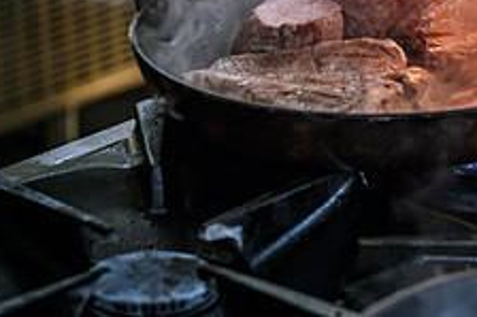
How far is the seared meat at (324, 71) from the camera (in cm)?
124.4
